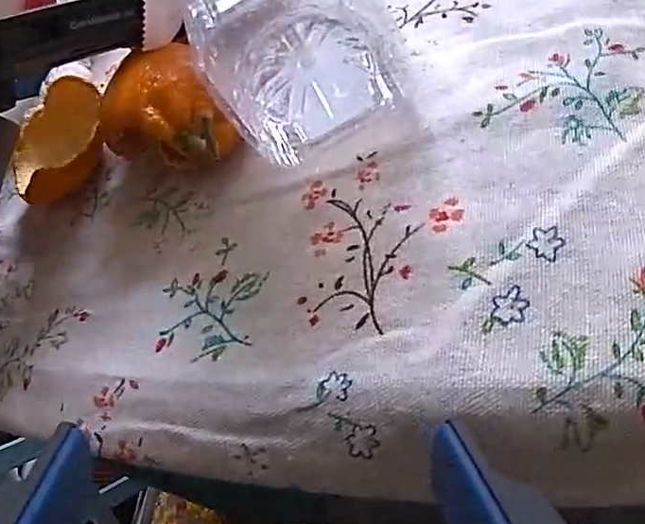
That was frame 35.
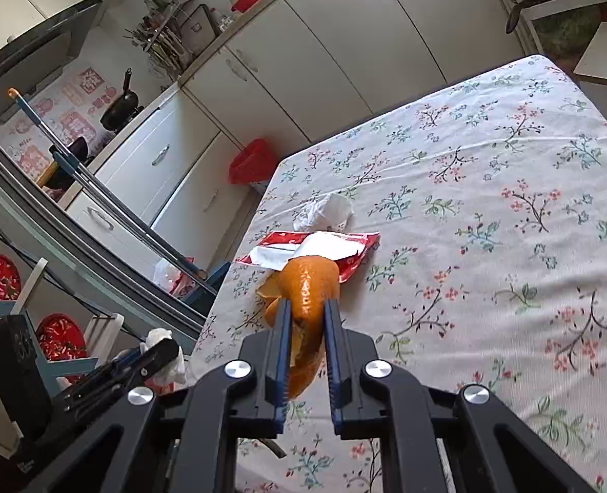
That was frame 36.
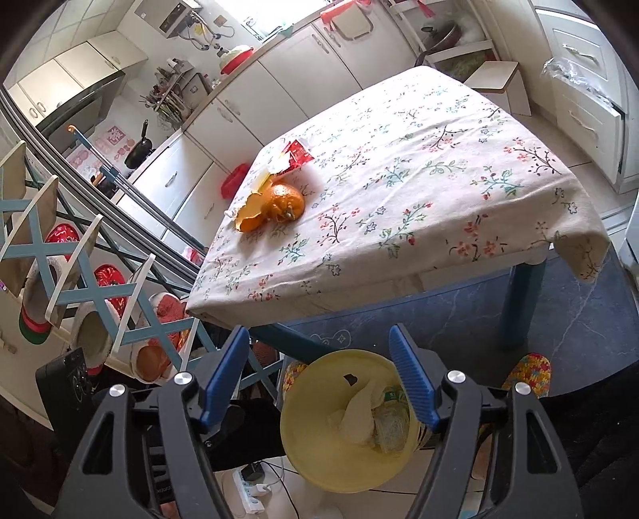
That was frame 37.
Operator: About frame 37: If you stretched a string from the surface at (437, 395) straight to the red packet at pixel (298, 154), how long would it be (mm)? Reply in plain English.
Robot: About 345mm.
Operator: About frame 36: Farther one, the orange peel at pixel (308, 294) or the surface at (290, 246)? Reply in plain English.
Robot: The surface at (290, 246), by depth.
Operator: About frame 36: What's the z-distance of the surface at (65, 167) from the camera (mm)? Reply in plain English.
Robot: 628mm or so.
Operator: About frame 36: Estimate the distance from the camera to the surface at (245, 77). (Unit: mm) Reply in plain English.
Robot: Its depth is about 1317mm.
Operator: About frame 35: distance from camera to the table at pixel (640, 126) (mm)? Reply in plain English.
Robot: Roughly 139mm from the viewpoint.
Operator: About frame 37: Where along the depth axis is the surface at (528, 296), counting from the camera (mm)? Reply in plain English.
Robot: 234mm.
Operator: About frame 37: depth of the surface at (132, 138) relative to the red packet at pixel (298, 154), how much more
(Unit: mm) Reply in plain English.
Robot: I'd say 1098mm.
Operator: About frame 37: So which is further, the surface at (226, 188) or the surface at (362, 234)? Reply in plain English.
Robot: Looks like the surface at (226, 188).
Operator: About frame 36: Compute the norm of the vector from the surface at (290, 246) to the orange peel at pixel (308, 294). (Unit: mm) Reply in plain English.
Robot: Approximately 234mm.
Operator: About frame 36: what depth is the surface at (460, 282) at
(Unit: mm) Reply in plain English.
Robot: The depth is 213mm.
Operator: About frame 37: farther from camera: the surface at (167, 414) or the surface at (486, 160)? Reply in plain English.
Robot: That would be the surface at (486, 160).
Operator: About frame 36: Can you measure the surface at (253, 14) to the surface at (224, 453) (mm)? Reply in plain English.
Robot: My estimate is 1428mm.
